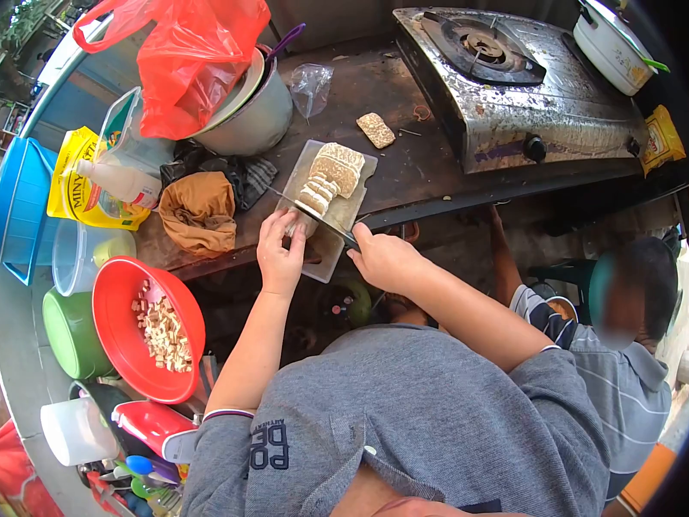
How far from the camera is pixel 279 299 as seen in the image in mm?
374

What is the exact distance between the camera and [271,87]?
380 mm

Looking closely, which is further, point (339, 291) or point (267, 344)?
point (339, 291)

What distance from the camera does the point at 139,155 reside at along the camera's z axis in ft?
1.296

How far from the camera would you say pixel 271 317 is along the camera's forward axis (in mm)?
362

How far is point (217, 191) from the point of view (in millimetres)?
414

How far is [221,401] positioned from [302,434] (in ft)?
0.568

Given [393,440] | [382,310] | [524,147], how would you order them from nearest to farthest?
[393,440] < [524,147] < [382,310]

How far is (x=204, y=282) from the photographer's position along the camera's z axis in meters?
0.990

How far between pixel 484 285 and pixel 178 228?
1295 millimetres

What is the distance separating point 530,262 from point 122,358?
1.800m

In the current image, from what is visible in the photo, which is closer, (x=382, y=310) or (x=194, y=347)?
(x=194, y=347)

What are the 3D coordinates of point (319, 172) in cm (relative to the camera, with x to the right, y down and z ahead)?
(-4.1, -14.8, 43.6)

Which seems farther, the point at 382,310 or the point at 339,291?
the point at 382,310

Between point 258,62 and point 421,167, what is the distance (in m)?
0.339

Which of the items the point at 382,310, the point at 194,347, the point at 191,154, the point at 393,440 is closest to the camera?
the point at 393,440

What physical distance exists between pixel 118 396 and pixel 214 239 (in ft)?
1.866

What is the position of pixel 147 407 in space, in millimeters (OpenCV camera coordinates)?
(-425, 330, 391)

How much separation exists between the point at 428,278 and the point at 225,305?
102.8 centimetres

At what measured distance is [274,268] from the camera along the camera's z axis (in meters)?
0.375

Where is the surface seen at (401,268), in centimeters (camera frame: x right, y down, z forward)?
(7.0, 1.2, 32.1)

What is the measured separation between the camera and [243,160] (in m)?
0.489

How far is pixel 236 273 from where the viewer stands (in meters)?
1.128
